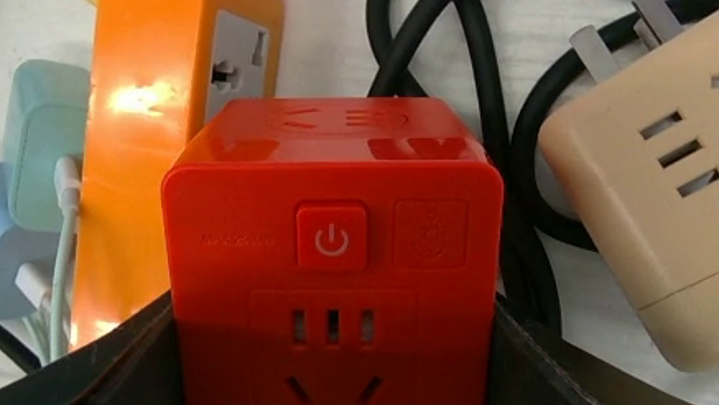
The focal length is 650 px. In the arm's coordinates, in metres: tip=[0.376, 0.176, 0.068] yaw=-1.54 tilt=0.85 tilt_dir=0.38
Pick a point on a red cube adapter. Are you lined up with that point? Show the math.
Red cube adapter: pixel (334, 223)
Going straight down, the gripper lands at: (336, 302)
Gap right in the image ≈ 0.015 m
Gap up in the image ≈ 0.022 m
Image right, in the arm's axes = (cos(yaw), sin(yaw)) = (cos(-1.54), sin(-1.54)) = (0.031, -1.000)
Image up, in the arm's axes = (-sin(yaw), cos(yaw)) = (1.000, 0.031)
Move = gap right × image right + gap up × image up = 0.015 × (0.031, -1.000) + 0.022 × (1.000, 0.031) = (0.022, -0.014) m
Target = tip + move = (0.376, 0.176) + (0.022, -0.014) = (0.398, 0.162) m
Length of the move = √(0.022² + (-0.014)²) = 0.026 m
Lined up (within 0.02 m)? 0.026 ≥ 0.02, so no
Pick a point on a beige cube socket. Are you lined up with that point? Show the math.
Beige cube socket: pixel (703, 165)
Going straight down, the gripper lands at: (336, 302)
Gap right in the image ≈ 0.074 m
Gap up in the image ≈ 0.032 m
Image right, in the arm's axes = (cos(yaw), sin(yaw)) = (cos(-1.54), sin(-1.54)) = (0.031, -1.000)
Image up, in the arm's axes = (-sin(yaw), cos(yaw)) = (1.000, 0.031)
Move = gap right × image right + gap up × image up = 0.074 × (0.031, -1.000) + 0.032 × (1.000, 0.031) = (0.034, -0.073) m
Target = tip + move = (0.376, 0.176) + (0.034, -0.073) = (0.410, 0.103) m
Length of the move = √(0.034² + (-0.073)²) = 0.081 m
Lined up (within 0.02 m)? 0.081 ≥ 0.02, so no
